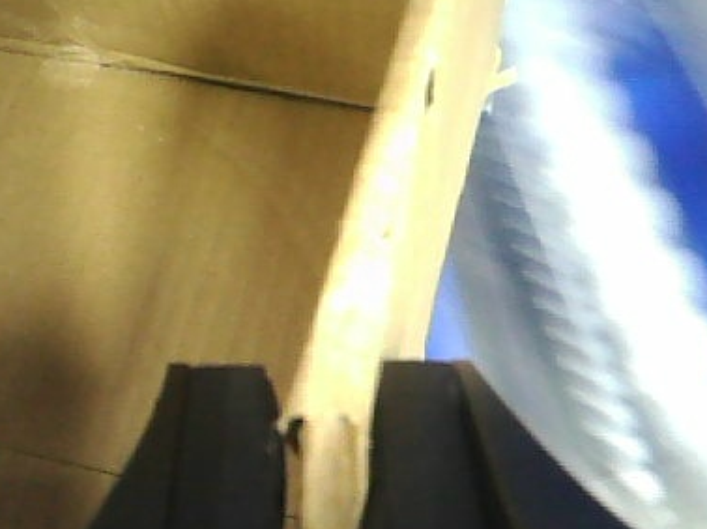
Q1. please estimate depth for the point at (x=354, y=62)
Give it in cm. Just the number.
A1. 32.1

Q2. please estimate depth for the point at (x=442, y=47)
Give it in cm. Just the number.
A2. 14.1

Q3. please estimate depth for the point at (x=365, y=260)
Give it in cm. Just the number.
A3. 10.9

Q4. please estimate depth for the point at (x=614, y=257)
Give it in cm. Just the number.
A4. 39.8

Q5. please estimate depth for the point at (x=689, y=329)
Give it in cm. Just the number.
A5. 38.1

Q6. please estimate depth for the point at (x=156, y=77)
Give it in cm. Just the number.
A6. 34.9

